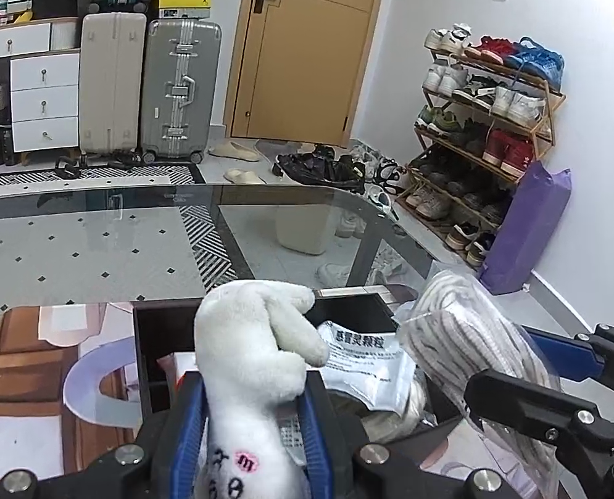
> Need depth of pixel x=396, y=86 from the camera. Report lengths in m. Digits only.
2.303
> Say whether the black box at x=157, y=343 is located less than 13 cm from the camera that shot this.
no
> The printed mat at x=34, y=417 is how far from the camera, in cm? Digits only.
18.6
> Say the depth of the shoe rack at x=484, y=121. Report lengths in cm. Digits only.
157.9
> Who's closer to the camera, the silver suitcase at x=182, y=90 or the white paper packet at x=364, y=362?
white paper packet
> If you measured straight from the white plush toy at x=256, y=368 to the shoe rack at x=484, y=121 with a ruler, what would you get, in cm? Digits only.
182.4
